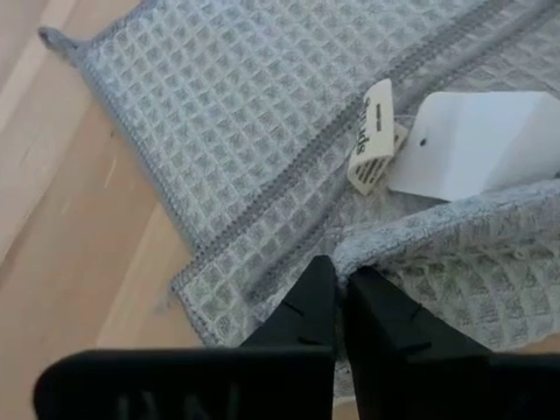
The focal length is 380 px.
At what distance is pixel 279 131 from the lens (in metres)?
0.136

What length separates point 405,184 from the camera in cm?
11.8

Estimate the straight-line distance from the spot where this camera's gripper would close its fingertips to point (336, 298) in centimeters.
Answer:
3.0

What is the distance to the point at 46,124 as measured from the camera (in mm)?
162

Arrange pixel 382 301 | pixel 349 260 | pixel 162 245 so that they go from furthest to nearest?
pixel 162 245 > pixel 349 260 > pixel 382 301

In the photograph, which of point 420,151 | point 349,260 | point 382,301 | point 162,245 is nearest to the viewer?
point 382,301

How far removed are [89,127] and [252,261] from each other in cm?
8.9

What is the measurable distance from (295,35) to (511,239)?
10.5 cm

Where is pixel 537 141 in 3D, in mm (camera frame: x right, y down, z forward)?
(72, -19, 101)

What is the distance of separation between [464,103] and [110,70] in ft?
0.451

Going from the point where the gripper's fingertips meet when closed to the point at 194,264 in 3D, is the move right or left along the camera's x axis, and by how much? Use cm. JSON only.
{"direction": "left", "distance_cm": 4.7}

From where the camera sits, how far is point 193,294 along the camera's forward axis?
0.130 meters

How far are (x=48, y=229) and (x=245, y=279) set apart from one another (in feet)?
0.273

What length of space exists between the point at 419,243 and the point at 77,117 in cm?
14.1

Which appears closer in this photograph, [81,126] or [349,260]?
[349,260]

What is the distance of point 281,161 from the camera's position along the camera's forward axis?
0.435 ft

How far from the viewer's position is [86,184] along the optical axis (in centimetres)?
15.1

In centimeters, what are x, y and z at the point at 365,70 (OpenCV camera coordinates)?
(3.1, -5.0, 13.3)

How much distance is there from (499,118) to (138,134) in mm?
126

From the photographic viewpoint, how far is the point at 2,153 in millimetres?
164

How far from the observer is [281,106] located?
0.454 ft

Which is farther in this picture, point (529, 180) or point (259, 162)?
point (259, 162)

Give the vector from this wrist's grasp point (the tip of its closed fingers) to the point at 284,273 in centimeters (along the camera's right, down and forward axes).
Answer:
(-1.6, 0.1, 1.7)

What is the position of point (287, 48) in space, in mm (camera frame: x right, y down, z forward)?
(3, -62, 144)

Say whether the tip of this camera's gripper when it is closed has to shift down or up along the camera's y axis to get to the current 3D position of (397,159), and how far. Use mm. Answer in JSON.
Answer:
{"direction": "up", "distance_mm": 37}

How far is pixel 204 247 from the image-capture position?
0.132 m

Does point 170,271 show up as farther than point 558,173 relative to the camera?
Yes
